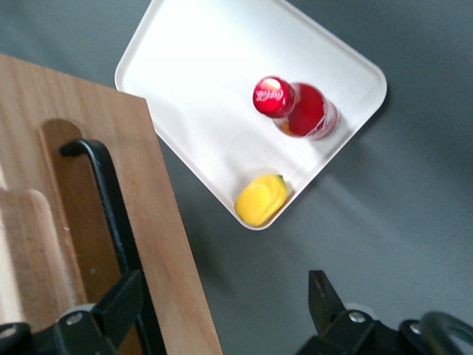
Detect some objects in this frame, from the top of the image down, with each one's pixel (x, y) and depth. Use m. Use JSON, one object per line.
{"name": "white tray", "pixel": [196, 65], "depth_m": 0.448}
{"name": "red bottle", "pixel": [298, 109], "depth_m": 0.247}
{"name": "yellow toy fruit", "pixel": [266, 194], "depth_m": 0.372}

